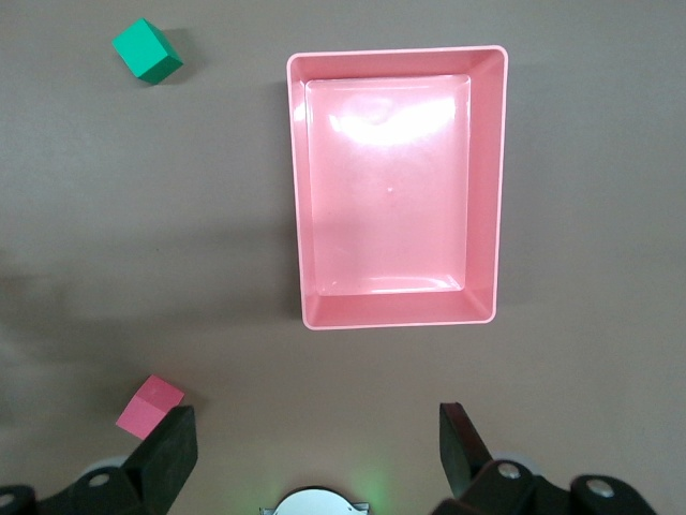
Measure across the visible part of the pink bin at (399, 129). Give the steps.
Real span ≈ 31.9 cm
Edges: (396, 51), (407, 324)
Span in the image = sqrt((407 - 396)^2 + (324 - 51)^2) = 273 px
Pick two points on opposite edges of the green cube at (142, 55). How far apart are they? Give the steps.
Real span ≈ 5.6 cm
Edges: (128, 66), (165, 38)
Span in the image = sqrt((165 - 128)^2 + (66 - 38)^2) = 46 px
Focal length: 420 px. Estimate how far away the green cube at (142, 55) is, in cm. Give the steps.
Depth = focal length * real span / span in the image = 420 * 5.6 / 46 = 51.1 cm
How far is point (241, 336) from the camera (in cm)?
63.2
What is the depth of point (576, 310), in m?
0.619
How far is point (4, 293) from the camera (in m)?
0.614
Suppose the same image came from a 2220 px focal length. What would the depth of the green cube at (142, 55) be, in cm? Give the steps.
Depth = focal length * real span / span in the image = 2220 * 5.6 / 46 = 270.3 cm
